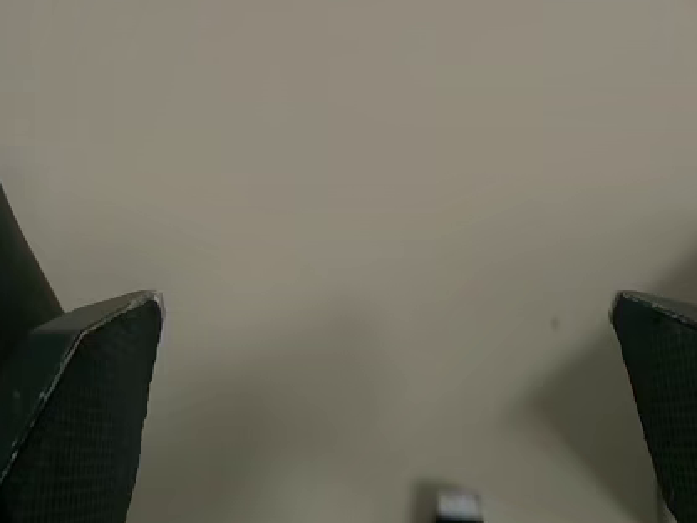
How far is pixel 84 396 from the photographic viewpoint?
0.071 meters

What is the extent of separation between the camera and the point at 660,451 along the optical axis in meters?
0.089

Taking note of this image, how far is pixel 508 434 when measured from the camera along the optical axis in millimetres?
187

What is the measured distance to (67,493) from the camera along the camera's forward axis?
66 millimetres

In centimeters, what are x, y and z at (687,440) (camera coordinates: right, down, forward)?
(4.2, 2.2, 8.2)

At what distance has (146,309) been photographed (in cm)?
9.6

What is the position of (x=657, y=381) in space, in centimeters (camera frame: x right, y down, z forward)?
(4.2, 1.6, 9.1)

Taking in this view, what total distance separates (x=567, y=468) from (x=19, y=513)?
0.155 m

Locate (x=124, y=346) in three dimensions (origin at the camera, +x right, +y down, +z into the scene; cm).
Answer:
(-2.9, 1.1, 8.6)

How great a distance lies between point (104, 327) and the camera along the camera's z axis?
7.9 cm

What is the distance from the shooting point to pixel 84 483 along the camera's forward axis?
0.070 metres

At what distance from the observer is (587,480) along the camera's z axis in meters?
0.178

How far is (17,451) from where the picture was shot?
0.191 feet
